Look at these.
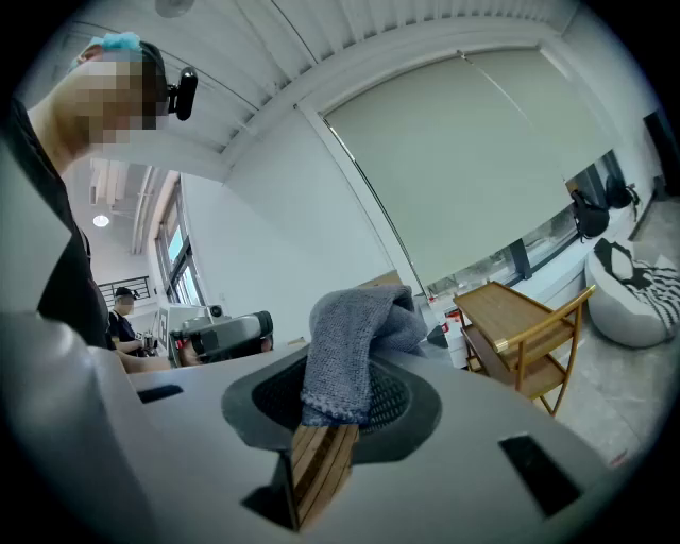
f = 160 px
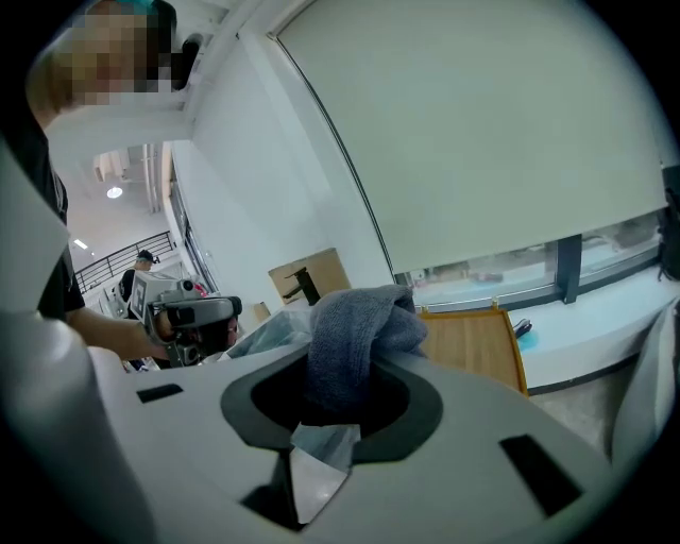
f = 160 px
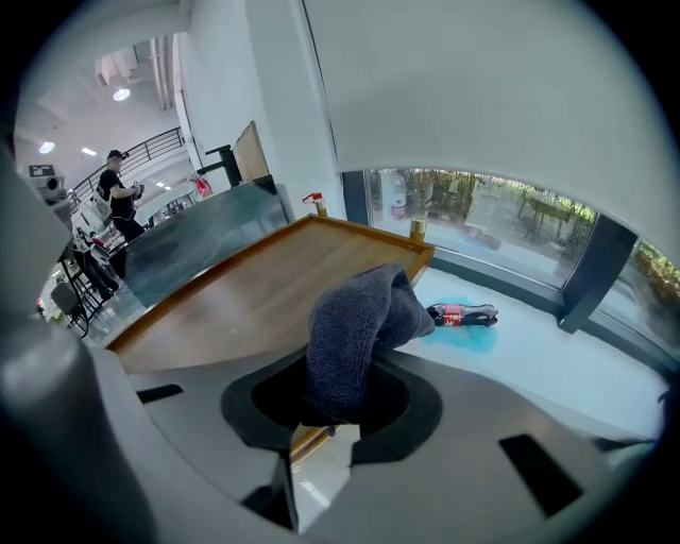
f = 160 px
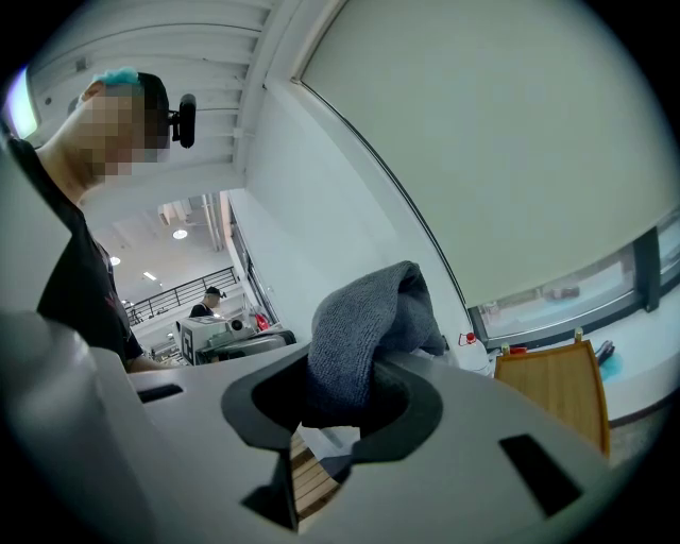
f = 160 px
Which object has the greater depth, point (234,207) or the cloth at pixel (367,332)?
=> point (234,207)
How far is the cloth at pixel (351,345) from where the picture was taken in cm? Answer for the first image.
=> 7.9 cm
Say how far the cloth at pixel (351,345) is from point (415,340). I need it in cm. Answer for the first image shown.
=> 5.2 cm
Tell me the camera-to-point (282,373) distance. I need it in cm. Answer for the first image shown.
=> 6.8 cm
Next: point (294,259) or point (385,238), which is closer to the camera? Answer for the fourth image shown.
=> point (385,238)
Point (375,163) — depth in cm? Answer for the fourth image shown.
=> 69.1 cm
